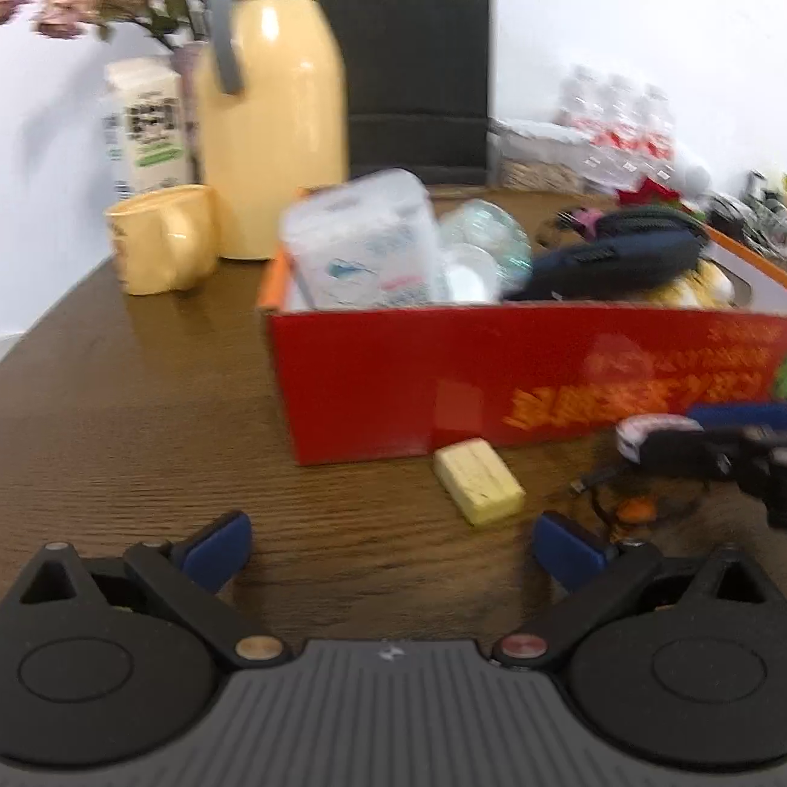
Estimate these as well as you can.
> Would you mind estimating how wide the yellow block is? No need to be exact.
approx. 25 mm
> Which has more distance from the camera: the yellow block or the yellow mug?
the yellow mug
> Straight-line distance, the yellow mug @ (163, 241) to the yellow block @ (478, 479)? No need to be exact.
approx. 306 mm
